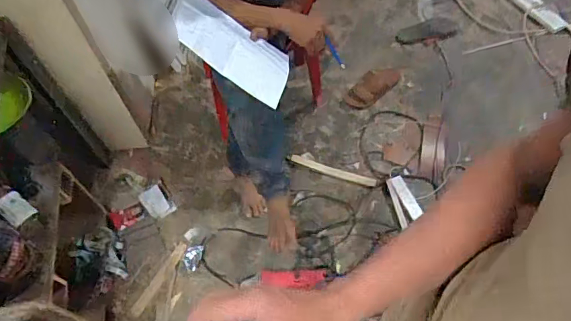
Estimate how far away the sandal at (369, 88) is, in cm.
175.2
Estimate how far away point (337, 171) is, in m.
1.591
